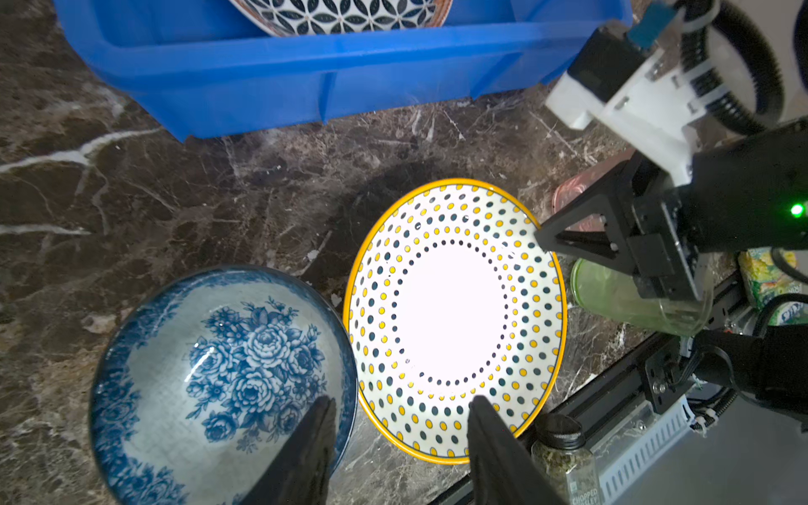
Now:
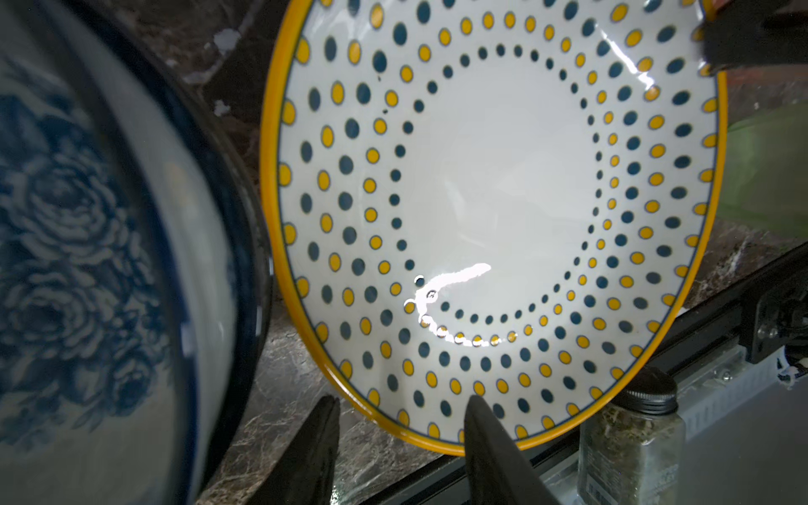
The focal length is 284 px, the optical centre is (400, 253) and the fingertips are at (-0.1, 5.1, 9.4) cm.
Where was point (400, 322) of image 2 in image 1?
[407, 393]
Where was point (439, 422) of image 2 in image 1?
[436, 447]
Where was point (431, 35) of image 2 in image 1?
[410, 241]
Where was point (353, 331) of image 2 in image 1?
[384, 402]
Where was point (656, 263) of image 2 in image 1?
[543, 347]
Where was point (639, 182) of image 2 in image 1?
[528, 300]
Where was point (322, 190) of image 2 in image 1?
[361, 316]
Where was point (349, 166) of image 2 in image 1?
[372, 302]
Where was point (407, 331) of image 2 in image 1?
[411, 398]
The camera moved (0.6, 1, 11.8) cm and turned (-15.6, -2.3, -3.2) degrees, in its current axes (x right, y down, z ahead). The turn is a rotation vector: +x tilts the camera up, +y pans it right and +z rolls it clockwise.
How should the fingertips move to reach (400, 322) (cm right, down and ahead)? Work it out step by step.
In image 1: (407, 393)
Lens distortion: small, but non-square pixels can throw off triangulation
Estimated depth ≈ 12.8 cm
Right of the camera ≈ 0.0 cm
Down from the camera ≈ 2.9 cm
From the fingertips = (right, down, depth) − fingertips = (0.0, 2.9, 12.8) − (-0.1, 5.1, 9.4) = (0.1, -2.2, 3.4) cm
If I closed now, would that point be between the fingertips? no
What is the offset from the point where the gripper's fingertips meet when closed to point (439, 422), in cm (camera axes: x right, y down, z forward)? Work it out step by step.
In image 1: (436, 447)
Lens distortion: small, but non-square pixels can throw off triangulation
Estimated depth ≈ 12.3 cm
Right of the camera ≈ 1.7 cm
Down from the camera ≈ 6.9 cm
From the fingertips = (right, down, depth) − fingertips = (1.7, 6.9, 12.3) − (-0.1, 5.1, 9.4) = (1.8, 1.8, 2.9) cm
If I closed now, would that point be between the fingertips? no
